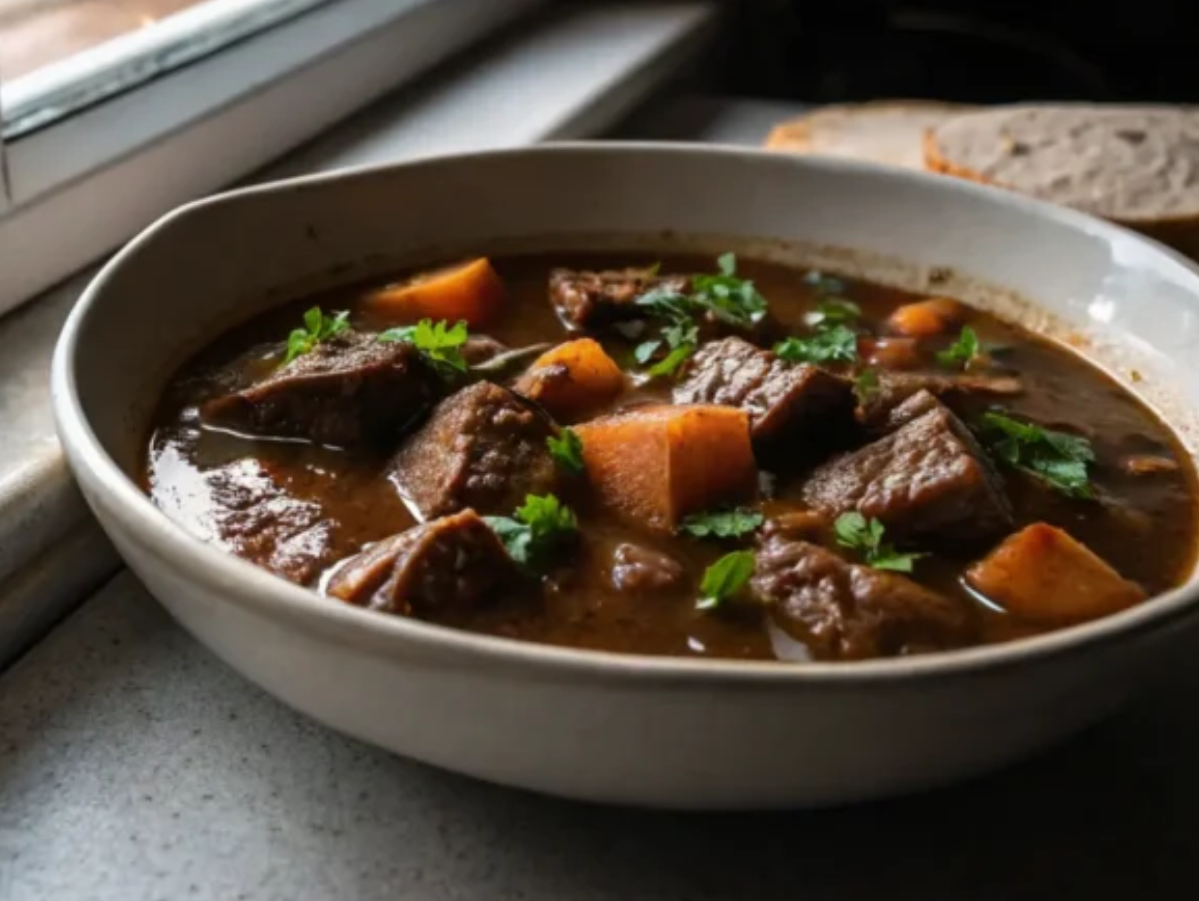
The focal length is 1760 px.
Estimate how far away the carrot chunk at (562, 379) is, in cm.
36.5
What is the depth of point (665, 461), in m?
0.327
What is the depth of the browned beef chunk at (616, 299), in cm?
40.0
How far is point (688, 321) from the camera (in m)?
0.403
